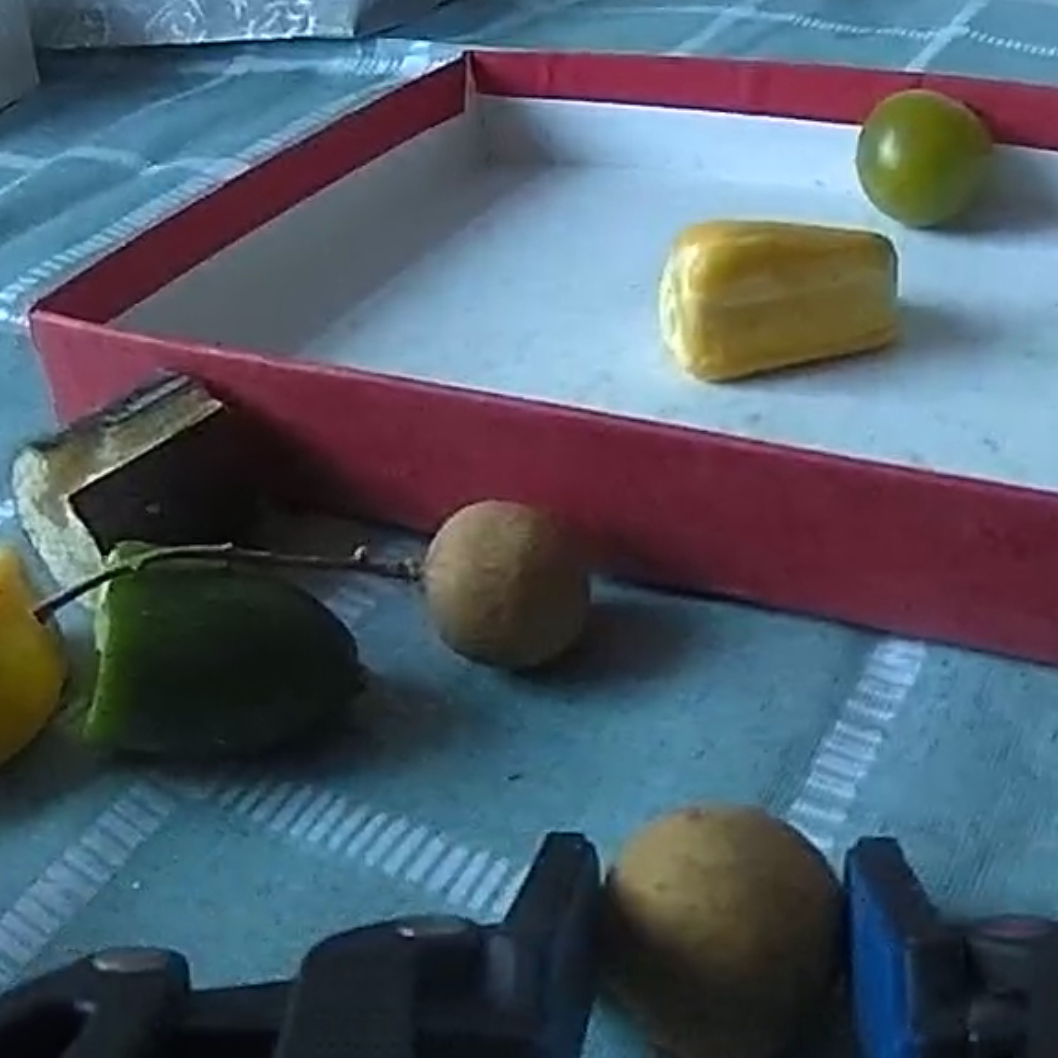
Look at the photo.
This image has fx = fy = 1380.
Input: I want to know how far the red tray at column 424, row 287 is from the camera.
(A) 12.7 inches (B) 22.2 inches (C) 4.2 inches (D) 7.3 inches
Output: (A) 12.7 inches
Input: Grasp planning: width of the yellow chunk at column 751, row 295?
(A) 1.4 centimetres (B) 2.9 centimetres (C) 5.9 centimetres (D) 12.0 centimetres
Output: (B) 2.9 centimetres
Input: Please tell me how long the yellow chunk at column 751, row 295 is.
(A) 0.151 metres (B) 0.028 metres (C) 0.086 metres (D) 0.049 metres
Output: (D) 0.049 metres
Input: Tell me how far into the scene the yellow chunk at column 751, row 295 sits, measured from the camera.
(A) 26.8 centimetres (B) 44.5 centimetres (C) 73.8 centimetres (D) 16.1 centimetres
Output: (A) 26.8 centimetres
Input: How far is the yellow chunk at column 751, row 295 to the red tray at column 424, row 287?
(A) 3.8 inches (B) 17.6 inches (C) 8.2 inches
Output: (A) 3.8 inches
